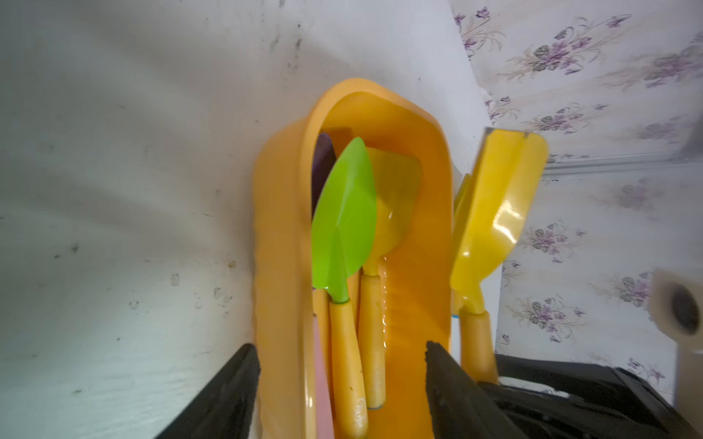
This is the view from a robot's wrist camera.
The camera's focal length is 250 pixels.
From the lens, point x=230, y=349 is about 141 mm away.
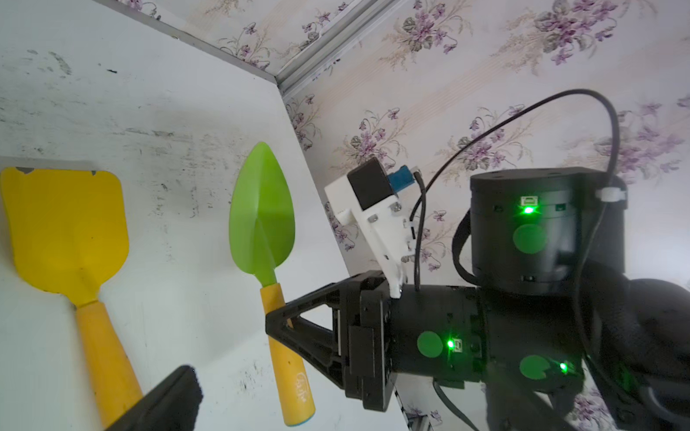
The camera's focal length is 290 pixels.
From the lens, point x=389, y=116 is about 599 mm away.
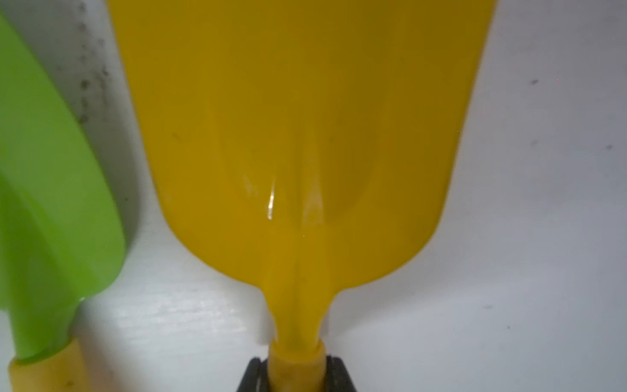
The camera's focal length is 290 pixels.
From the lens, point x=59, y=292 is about 79 mm away.
